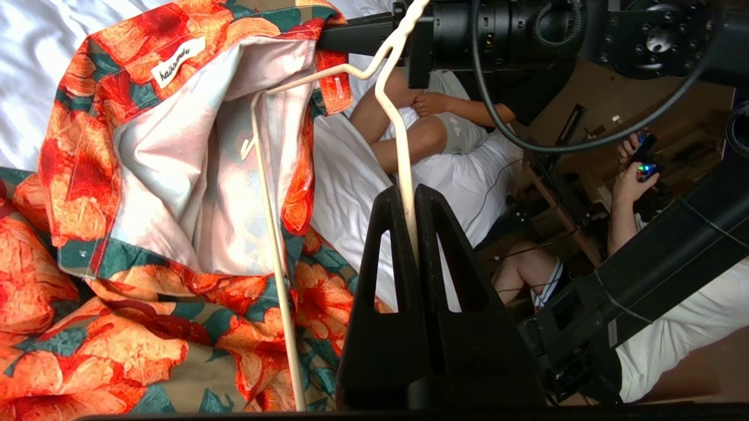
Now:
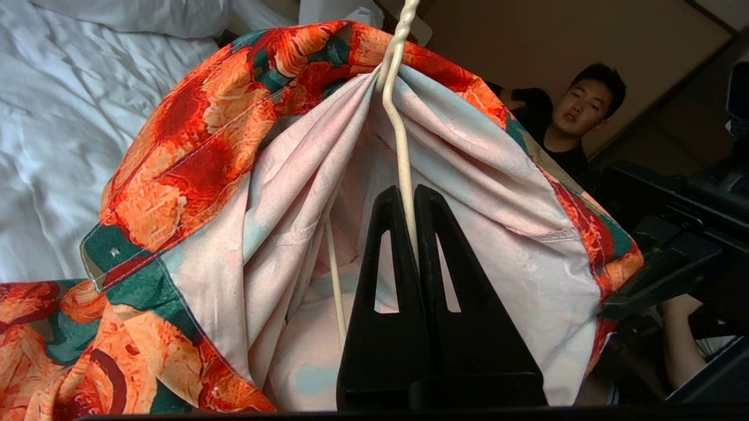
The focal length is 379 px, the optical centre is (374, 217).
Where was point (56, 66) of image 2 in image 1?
out of view
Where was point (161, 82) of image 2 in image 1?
out of view
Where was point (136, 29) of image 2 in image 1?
out of view
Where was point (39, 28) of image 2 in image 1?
out of view
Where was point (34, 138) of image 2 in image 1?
out of view
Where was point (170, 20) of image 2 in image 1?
out of view
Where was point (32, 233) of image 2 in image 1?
out of view
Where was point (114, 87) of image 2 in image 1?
out of view
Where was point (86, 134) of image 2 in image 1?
out of view
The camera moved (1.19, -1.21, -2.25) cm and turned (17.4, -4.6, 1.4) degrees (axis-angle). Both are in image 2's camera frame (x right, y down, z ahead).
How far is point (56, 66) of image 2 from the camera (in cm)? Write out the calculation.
In image 1: out of view, so can't triangulate
Depth by eye ≈ 55.6 cm
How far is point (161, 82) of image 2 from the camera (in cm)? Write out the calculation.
In image 1: out of view, so can't triangulate
Depth by eye ≈ 71.0 cm
